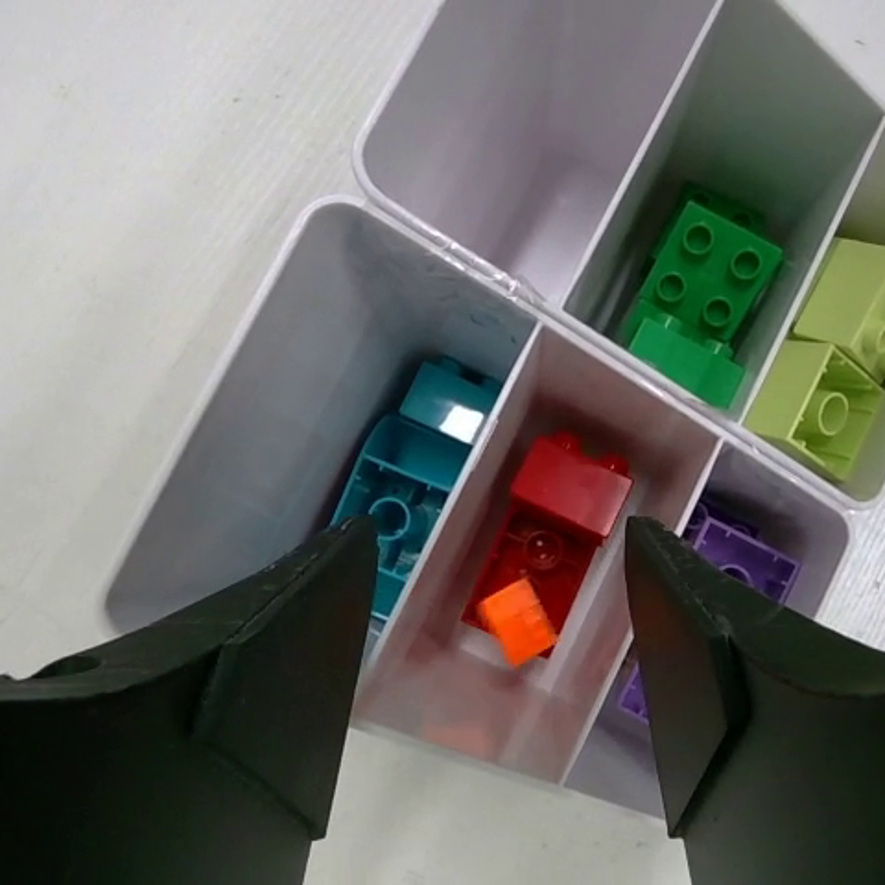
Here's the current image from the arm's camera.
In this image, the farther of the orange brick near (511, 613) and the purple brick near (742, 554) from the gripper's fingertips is the purple brick.
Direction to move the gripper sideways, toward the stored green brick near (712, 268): right.
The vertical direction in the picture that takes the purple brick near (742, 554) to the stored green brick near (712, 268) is up.
